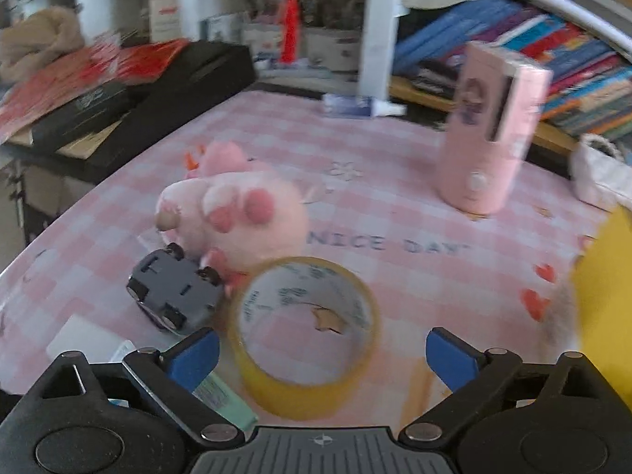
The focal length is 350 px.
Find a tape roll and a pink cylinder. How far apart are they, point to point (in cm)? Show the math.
Tape roll: at (290, 283), depth: about 22.4 cm
Pink cylinder: at (502, 89), depth: about 23.9 cm
Gap in the image plane: about 23.0 cm
Depth gap = 23.9 - 22.4 = 1.5 cm
Distance = sqrt(gap in the image plane^2 + depth gap^2) = sqrt(23.0^2 + 1.5^2) = 23.0 cm
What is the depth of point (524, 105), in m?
0.24
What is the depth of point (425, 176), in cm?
37.4
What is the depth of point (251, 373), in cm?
16.7
